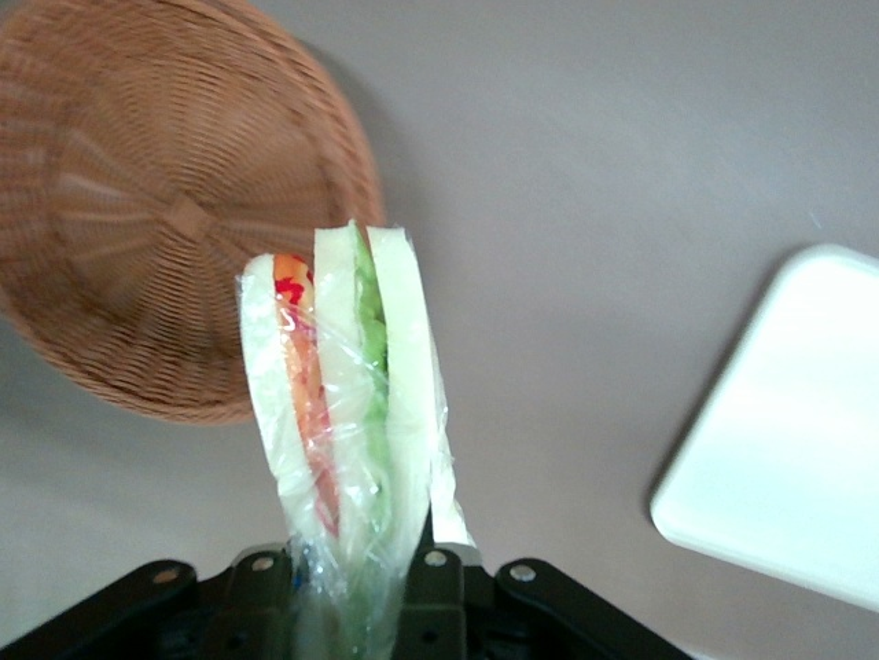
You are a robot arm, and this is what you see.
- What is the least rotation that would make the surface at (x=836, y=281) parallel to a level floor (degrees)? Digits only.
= 1
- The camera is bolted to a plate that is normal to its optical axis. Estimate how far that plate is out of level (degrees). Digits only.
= 18
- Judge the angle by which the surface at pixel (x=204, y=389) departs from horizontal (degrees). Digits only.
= 59
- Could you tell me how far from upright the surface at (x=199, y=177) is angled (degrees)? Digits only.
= 89
